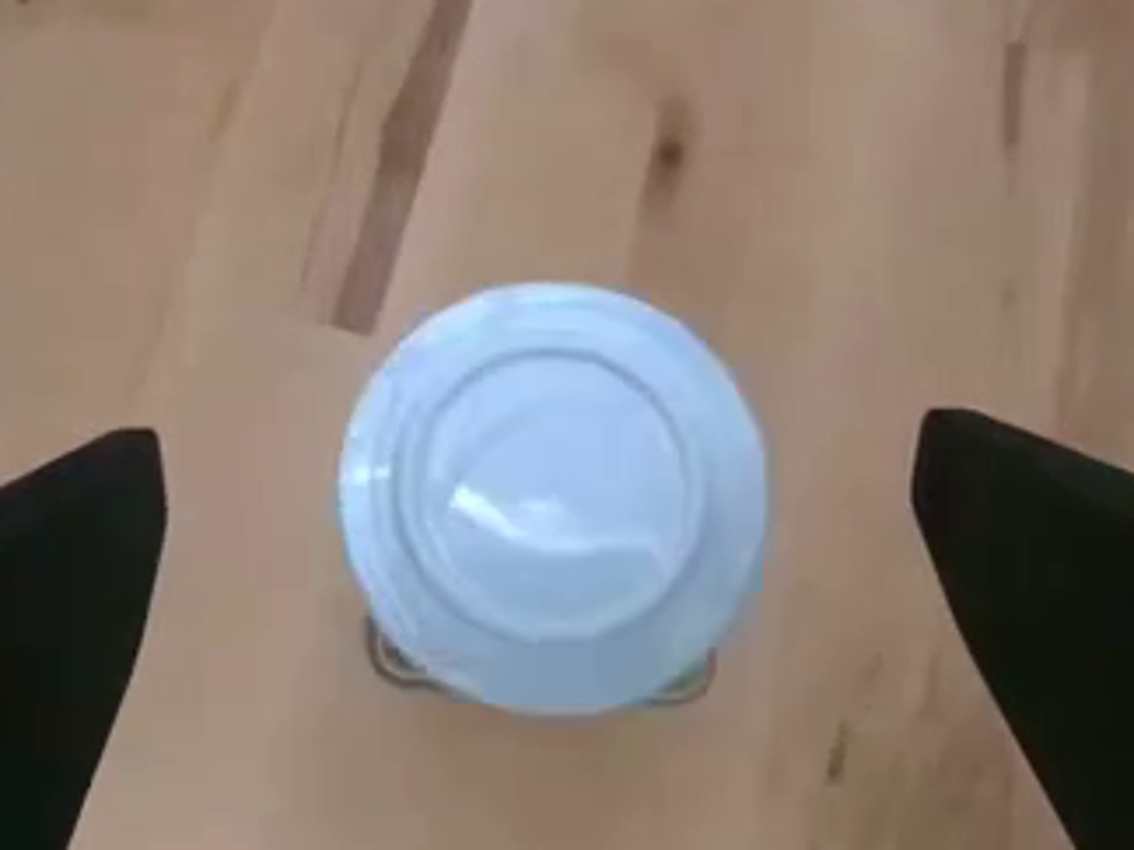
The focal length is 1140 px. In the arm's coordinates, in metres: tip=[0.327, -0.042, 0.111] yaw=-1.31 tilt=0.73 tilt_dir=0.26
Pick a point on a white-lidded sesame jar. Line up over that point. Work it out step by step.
White-lidded sesame jar: at (554, 491)
Where the gripper would land: (535, 494)
Offset right in the picture ≈ 0.002 m
Offset up in the picture ≈ 0.000 m
Picture right, in the arm's axes = (cos(yaw), sin(yaw)) = (cos(-1.31), sin(-1.31)) = (0.258, -0.966)
Picture up, in the arm's axes = (-sin(yaw), cos(yaw)) = (0.966, 0.258)
Move = offset right × picture right + offset up × picture up = 0.002 × (0.258, -0.966) + 0.000 × (0.966, 0.258) = (0.001, -0.002) m
New position = tip + move = (0.327, -0.042) + (0.001, -0.002) = (0.328, -0.044) m
Length of the move = √(0.001² + (-0.002)²) = 0.002 m
Lined up before the move (within 0.02 m)? 0.002 < 0.02, so yes
